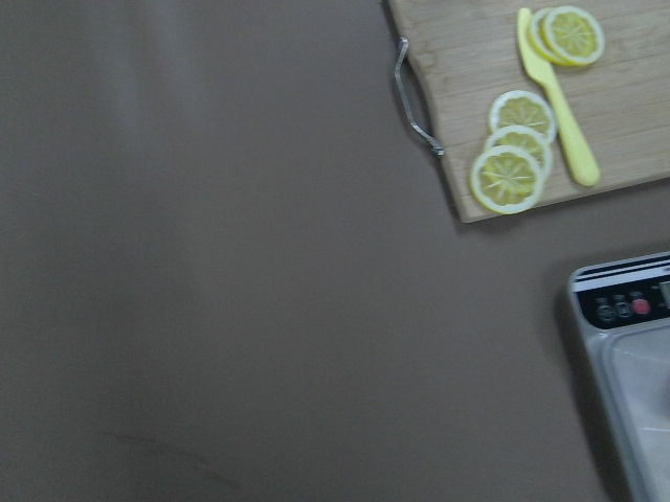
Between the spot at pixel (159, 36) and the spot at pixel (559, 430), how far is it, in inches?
Close to 19.0 inches.
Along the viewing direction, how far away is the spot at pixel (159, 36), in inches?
I'd say 17.5 inches.
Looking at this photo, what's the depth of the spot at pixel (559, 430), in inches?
Around 15.0 inches.
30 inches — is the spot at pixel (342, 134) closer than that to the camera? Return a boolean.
true
